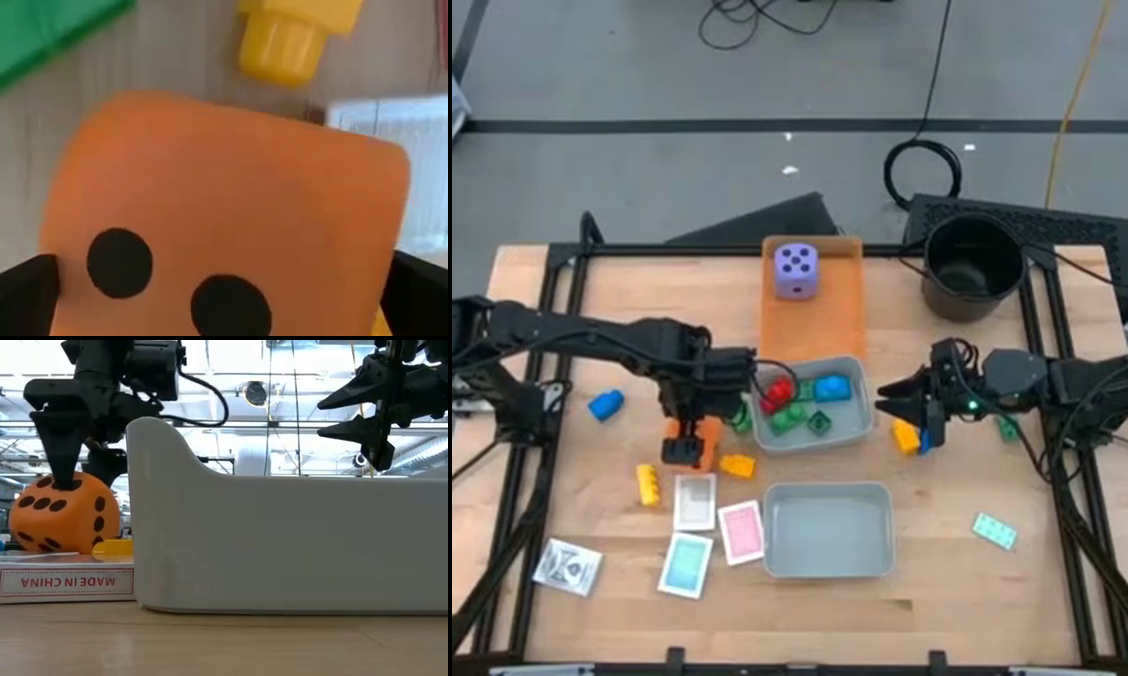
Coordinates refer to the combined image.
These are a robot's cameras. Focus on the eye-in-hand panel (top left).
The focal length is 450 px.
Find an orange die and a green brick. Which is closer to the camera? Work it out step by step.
Orange die: at (231, 260), depth ~ 9.2 cm
Green brick: at (19, 12), depth ~ 11.7 cm
Depths: 9.2 < 11.7
Closer to the camera: orange die
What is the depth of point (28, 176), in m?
0.163
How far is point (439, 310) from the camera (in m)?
0.083
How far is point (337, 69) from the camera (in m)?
0.169
